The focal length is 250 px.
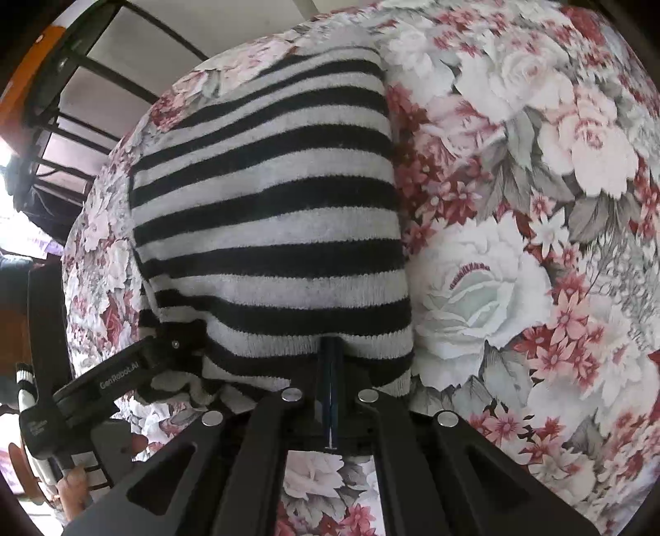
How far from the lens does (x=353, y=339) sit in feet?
0.36

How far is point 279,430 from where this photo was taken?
61 mm

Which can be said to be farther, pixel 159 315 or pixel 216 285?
pixel 159 315

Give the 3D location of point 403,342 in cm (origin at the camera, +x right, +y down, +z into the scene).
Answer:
(3.3, 2.9, 11.1)

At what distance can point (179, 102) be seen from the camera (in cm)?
21.6

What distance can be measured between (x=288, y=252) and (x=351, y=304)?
0.04 m

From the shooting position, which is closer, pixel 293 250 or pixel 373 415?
pixel 373 415

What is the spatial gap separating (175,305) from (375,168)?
15.5 centimetres

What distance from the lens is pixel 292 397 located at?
0.248ft

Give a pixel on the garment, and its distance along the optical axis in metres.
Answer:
[268, 215], 0.120 metres

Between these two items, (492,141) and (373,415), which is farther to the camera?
(492,141)

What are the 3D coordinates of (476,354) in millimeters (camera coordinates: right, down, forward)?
(69, 35, 103)

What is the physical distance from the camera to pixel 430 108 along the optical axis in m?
0.12

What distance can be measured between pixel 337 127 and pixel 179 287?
14.0 centimetres

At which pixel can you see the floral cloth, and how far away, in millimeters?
[536, 248], 96 millimeters

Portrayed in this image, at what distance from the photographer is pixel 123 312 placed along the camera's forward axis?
233 mm

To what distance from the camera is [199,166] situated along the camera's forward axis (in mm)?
137

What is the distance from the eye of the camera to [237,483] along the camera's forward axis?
40 millimetres

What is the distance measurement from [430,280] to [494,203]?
54mm
